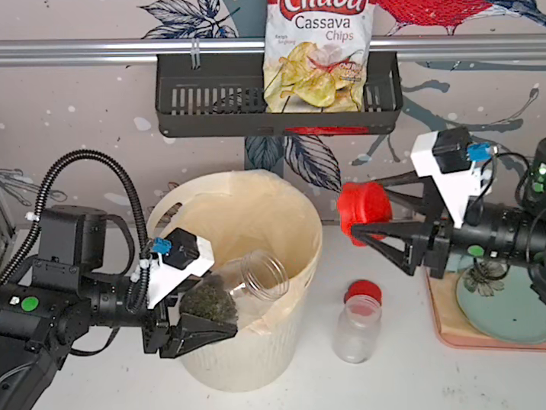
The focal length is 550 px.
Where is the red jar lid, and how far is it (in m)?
(361, 286), 1.125 m
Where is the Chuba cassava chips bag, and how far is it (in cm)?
(318, 4), 85.8 cm
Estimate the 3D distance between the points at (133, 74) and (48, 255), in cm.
58.7
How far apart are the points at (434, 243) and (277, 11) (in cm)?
53.0
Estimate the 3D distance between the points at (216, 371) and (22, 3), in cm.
68.7
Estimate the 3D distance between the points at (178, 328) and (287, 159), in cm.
68.0
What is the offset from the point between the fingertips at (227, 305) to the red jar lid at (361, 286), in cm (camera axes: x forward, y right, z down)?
46.0, 26.1, -1.1
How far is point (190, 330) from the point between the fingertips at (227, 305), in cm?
8.4
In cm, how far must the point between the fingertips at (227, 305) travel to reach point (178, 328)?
9.2
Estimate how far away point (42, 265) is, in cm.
55.5
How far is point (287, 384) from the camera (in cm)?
99.1
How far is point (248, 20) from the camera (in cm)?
95.8
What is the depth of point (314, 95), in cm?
89.7
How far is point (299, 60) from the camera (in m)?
0.90
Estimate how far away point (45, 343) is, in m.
0.49
